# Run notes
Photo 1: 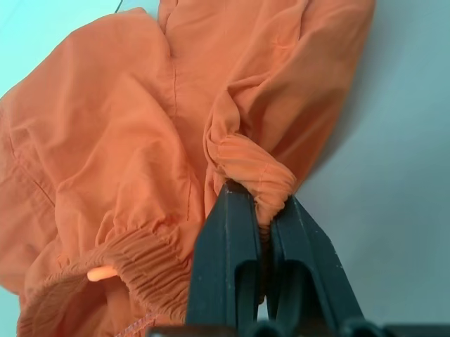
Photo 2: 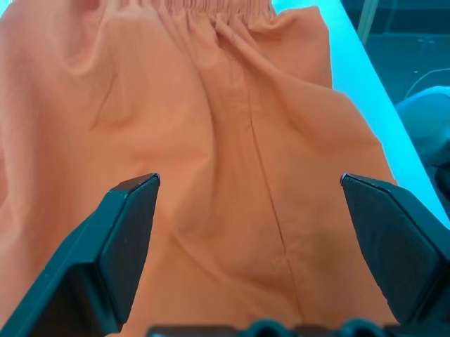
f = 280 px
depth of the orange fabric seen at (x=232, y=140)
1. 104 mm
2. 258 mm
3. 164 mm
3
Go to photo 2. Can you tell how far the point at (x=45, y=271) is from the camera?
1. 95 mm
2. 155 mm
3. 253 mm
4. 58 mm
4
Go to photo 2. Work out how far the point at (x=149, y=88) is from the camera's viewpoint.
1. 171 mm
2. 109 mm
1
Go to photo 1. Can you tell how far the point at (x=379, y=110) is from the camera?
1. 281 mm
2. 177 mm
2
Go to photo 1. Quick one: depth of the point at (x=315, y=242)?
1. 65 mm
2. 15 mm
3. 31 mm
1
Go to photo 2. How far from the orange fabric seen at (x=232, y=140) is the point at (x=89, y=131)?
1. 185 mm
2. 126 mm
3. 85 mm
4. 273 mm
3
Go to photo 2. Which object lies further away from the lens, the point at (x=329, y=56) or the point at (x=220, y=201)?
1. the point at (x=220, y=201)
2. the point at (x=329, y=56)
2
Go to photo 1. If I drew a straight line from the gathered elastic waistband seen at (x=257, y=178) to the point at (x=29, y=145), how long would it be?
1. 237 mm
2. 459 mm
1
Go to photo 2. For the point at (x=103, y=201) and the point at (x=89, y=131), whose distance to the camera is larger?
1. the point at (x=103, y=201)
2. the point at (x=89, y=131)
2
